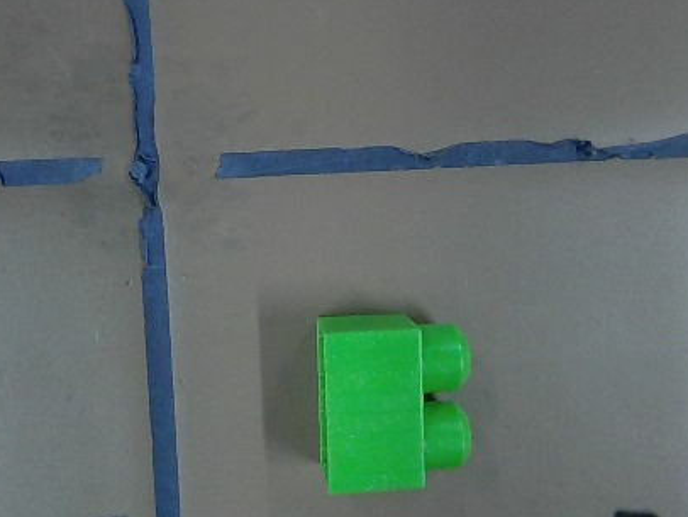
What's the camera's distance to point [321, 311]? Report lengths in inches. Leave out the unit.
13
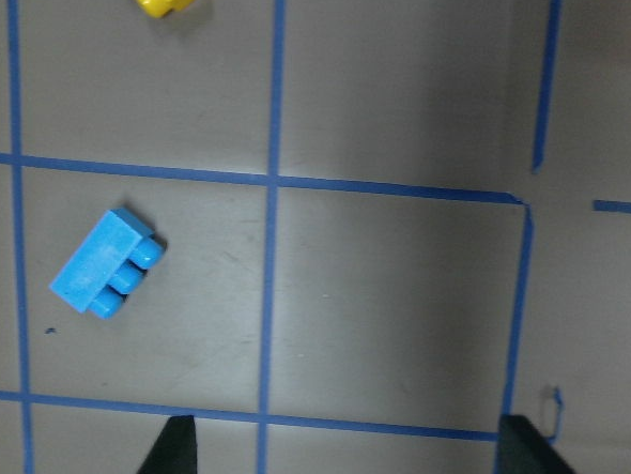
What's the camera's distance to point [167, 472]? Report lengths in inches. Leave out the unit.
5
